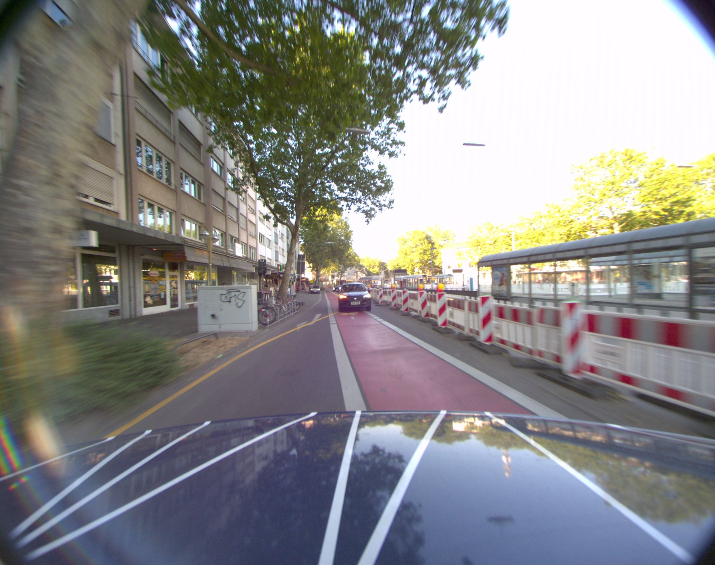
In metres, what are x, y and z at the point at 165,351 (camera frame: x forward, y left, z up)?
(3.98, 3.06, -1.04)

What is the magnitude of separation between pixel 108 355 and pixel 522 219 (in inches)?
2562

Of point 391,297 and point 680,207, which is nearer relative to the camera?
point 391,297

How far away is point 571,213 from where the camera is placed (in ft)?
114

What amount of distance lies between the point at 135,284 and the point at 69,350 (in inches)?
426

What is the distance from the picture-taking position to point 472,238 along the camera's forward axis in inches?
2319

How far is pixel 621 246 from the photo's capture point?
8601 mm

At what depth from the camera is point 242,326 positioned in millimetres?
7956

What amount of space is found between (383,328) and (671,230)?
927 centimetres

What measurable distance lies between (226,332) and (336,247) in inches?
1829

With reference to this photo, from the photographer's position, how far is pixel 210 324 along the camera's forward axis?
7914 millimetres

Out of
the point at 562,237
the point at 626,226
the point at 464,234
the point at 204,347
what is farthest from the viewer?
the point at 464,234

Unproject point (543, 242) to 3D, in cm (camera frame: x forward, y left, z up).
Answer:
(4908, -3617, 840)

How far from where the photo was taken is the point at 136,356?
370 centimetres

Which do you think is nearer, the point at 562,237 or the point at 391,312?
the point at 391,312

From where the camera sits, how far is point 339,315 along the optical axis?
1356 centimetres

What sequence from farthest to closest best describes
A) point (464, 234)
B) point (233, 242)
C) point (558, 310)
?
point (464, 234) > point (233, 242) > point (558, 310)

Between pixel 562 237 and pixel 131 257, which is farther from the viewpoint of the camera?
pixel 562 237

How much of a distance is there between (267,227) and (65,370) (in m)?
35.4

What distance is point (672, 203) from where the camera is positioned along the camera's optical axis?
1092 inches

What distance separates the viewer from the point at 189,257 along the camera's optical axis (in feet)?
38.2

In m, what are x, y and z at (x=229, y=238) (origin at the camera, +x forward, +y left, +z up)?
(21.47, 11.10, 3.99)

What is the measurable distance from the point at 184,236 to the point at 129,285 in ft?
18.0
